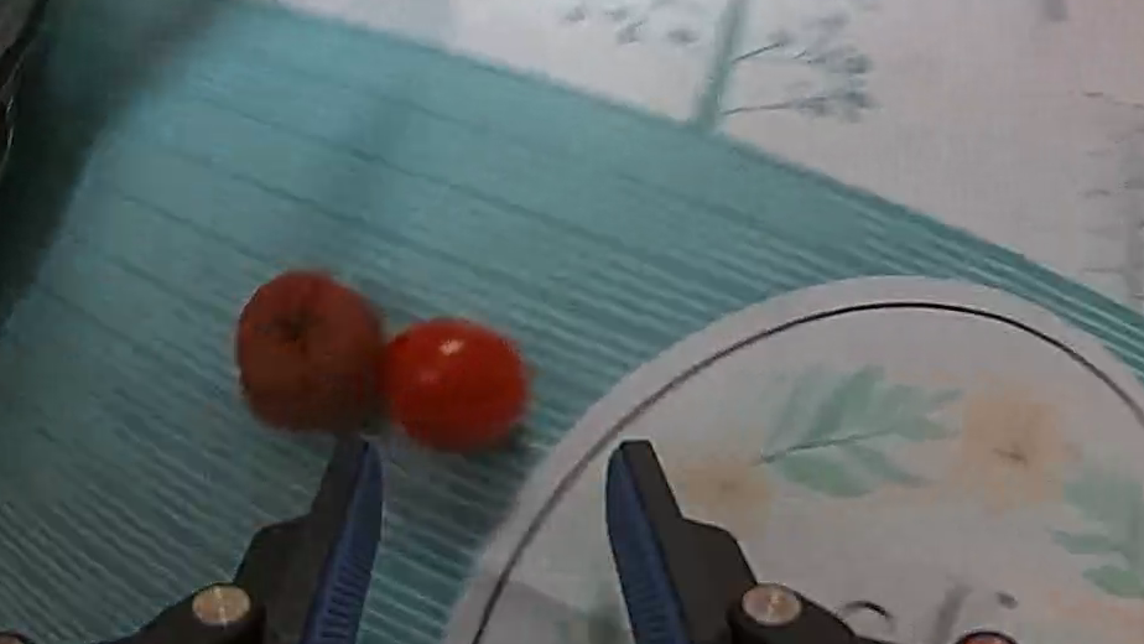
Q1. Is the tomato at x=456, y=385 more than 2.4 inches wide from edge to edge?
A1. No.

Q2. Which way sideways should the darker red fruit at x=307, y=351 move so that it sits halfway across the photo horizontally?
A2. right

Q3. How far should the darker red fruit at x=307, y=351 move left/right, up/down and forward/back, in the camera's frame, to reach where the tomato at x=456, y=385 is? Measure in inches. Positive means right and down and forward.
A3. 1.1, 0.2, -0.1

